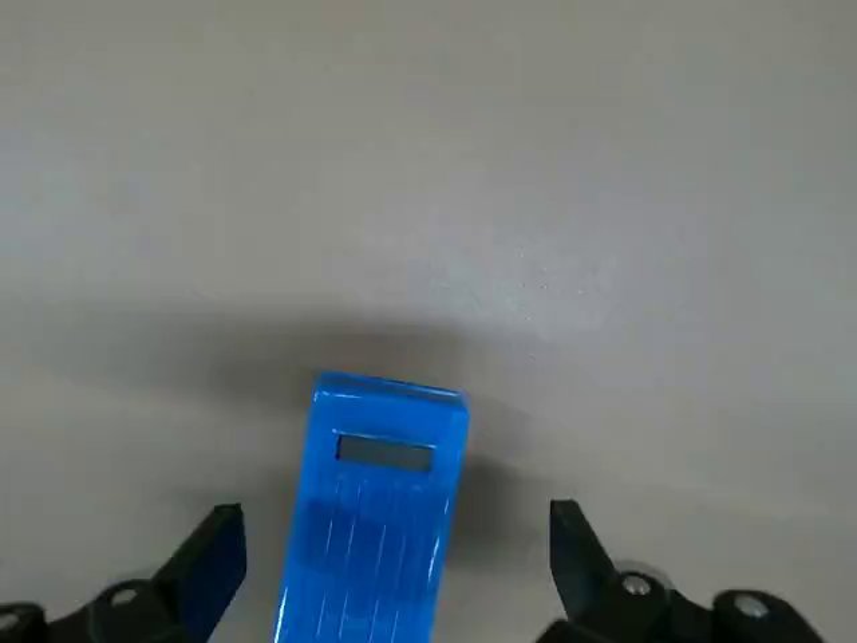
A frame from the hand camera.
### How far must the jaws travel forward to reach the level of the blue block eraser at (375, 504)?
Approx. 1.1cm.

